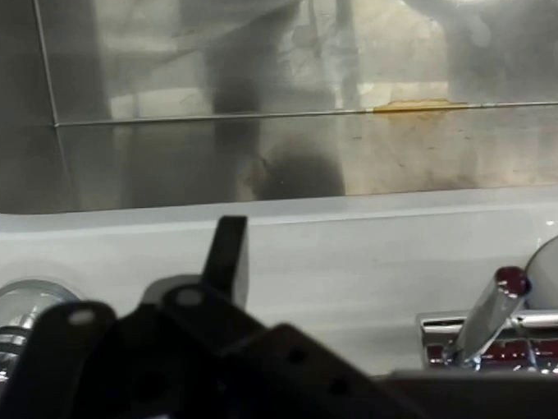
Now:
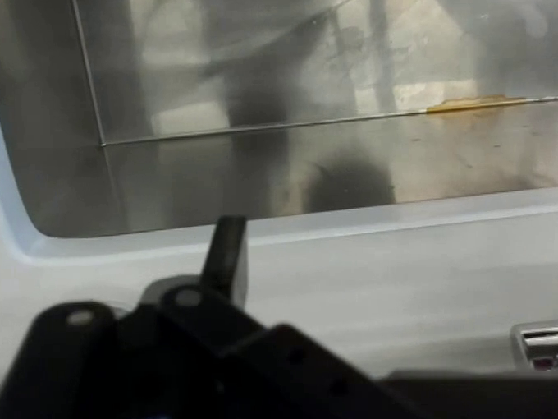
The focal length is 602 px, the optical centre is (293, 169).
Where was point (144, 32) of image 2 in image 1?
[104, 17]
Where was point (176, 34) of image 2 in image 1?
[135, 22]
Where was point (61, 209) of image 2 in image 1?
[5, 186]
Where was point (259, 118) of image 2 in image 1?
[214, 108]
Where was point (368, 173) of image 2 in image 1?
[307, 167]
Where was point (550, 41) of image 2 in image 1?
[494, 51]
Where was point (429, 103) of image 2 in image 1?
[376, 102]
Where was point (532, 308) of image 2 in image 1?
[447, 300]
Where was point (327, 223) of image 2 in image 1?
[258, 212]
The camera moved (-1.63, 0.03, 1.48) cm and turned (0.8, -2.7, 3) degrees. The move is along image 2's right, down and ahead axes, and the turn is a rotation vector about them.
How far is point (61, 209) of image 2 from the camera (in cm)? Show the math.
Same point in image 1: (5, 186)
Lens distortion: small
Corrected for the turn = (5, 186) rotated by (-0.8, 2.7, -3) degrees = (40, 208)
Shift in x = 40 − 61 = -21 px
Pixels from centre = 40 − 293 = -253 px
Depth = (focal length × move right − pixels from centre × move ahead) ÷ shift = (602 × (-1.63) − (-253) × 1.48) ÷ (-21) = (-981.26 − (-374.44)) ÷ (-21) = -606.82 ÷ (-21) = 28.9 cm
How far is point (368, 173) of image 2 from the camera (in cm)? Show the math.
Same point in image 1: (307, 167)
Lens distortion: small
Corrected for the turn = (307, 167) rotated by (-0.8, 2.7, -3) degrees = (336, 174)
Shift in x = 336 − 368 = -32 px
Pixels from centre = 336 − 293 = 43 px
Depth = (focal length × move right − pixels from centre × move ahead) ÷ shift = (602 × (-1.63) − 43 × 1.48) ÷ (-32) = (-981.26 − 63.64) ÷ (-32) = -1044.9 ÷ (-32) = 32.7 cm
